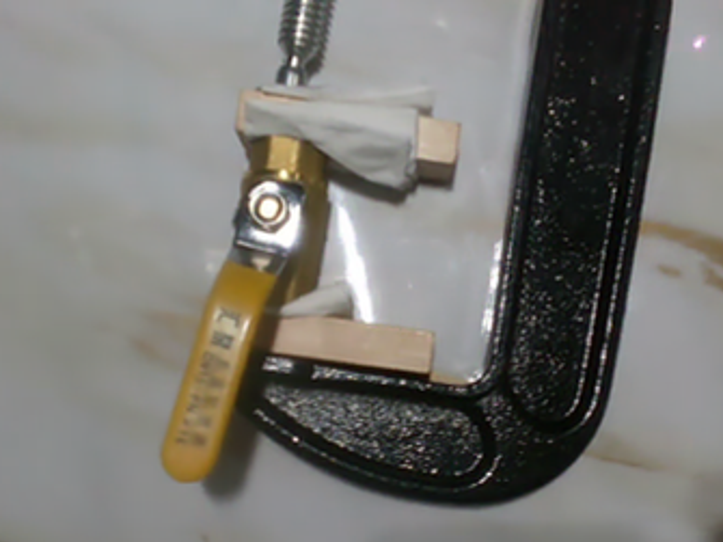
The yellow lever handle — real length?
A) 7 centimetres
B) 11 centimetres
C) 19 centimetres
A
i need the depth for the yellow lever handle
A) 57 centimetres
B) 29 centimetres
B
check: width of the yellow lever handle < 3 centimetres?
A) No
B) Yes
B
